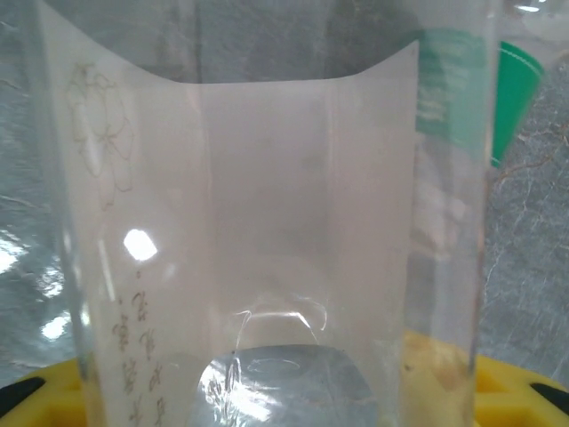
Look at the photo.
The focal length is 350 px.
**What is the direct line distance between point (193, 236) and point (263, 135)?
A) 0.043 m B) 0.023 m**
A) 0.043 m

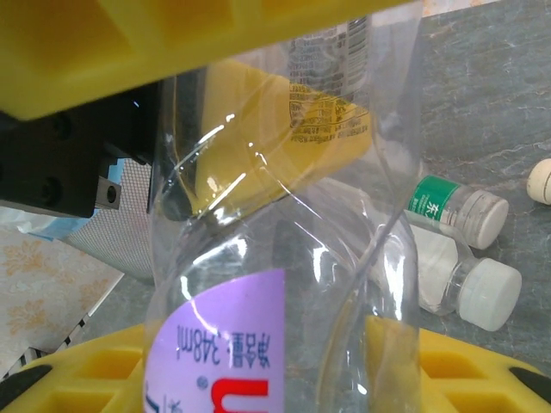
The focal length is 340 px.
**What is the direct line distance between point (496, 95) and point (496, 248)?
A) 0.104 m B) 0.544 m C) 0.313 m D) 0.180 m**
D) 0.180 m

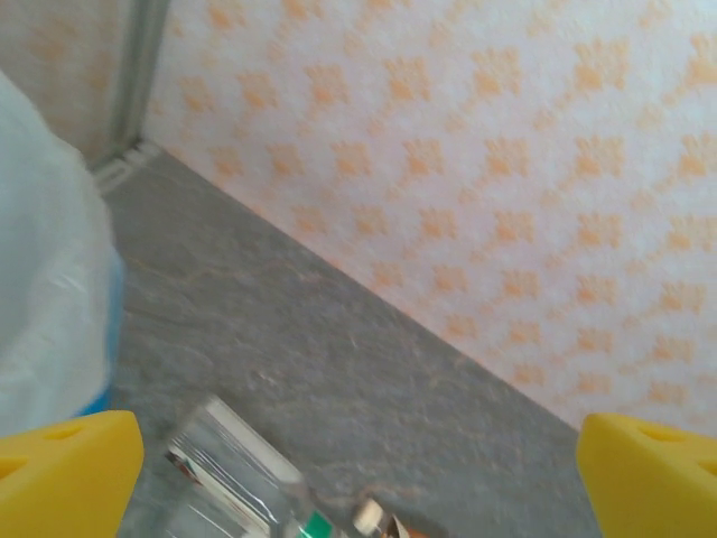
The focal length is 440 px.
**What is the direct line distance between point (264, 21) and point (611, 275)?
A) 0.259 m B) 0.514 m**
B) 0.514 m

